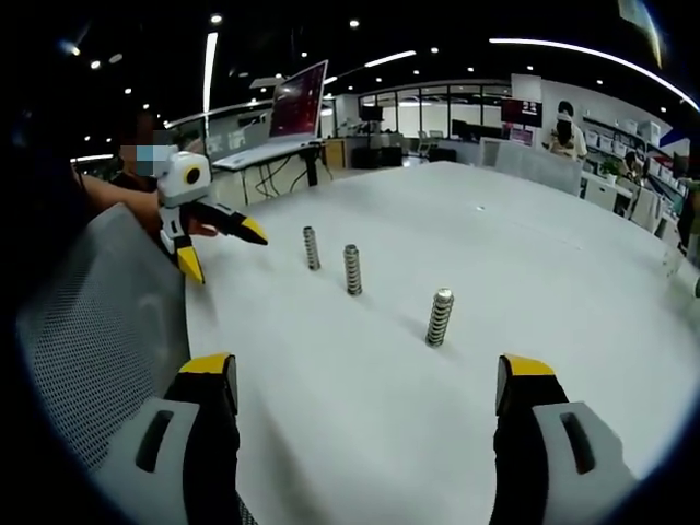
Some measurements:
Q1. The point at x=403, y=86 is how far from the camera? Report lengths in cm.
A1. 475.2 cm.

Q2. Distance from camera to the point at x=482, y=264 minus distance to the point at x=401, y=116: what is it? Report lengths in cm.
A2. -488.8 cm.

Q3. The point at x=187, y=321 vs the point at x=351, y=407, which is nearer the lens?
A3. The point at x=351, y=407.

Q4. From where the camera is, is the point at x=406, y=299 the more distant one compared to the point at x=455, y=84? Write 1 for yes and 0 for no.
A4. 0

